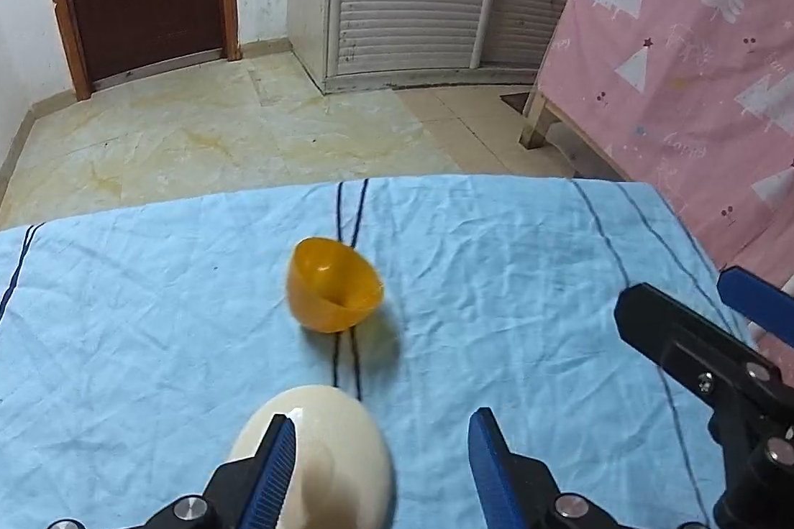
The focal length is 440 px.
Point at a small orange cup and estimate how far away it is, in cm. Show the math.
Pixel: (341, 287)
Opposite edges: (287, 278), (383, 297)
Size in pixels = sqrt((383 - 287)**2 + (297 - 278)**2) = 98 px
Physical size ~ 4.3 cm
Distance = focal length * physical size / size in pixels = 440 * 4.3 / 98 = 19.3 cm
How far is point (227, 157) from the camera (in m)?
1.447
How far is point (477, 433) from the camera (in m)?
0.112
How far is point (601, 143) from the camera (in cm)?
127.6
